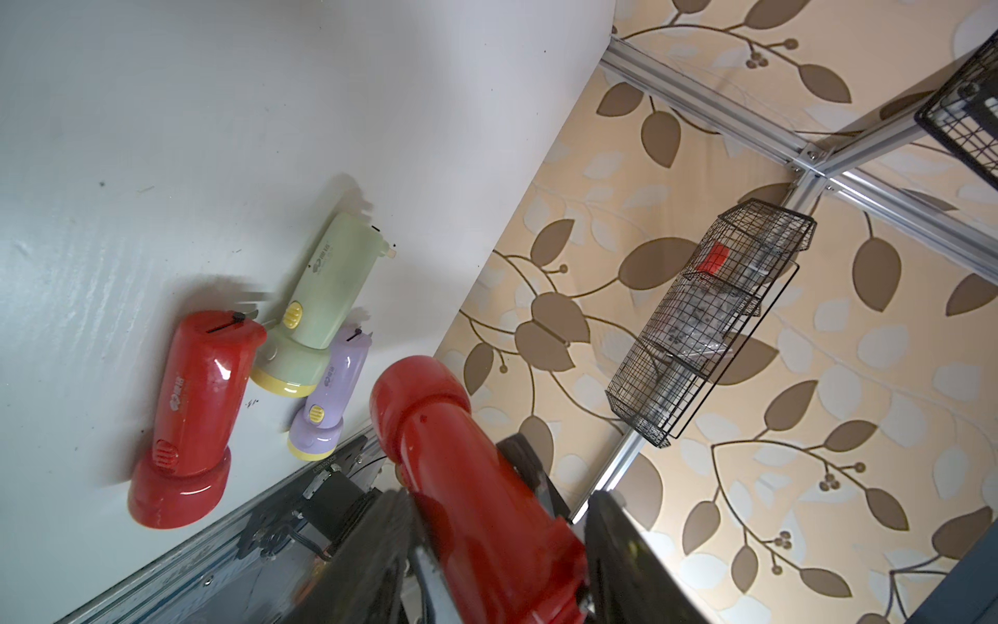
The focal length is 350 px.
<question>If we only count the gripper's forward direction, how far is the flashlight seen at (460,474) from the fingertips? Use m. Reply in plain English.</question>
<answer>Depth-wise, along the approach, the flashlight seen at (460,474) lies in front of the fingers by 0.022 m.</answer>
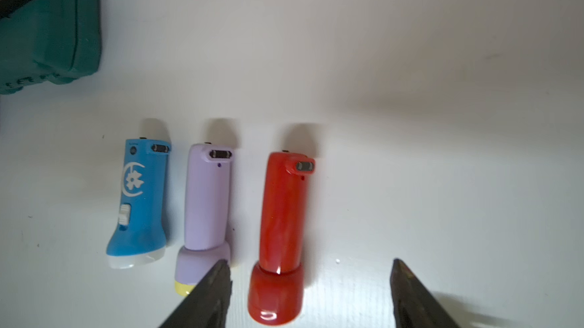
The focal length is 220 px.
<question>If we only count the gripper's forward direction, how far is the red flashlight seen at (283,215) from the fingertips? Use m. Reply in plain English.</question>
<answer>Depth-wise, along the approach, the red flashlight seen at (283,215) lies in front of the fingers by 0.073 m.</answer>
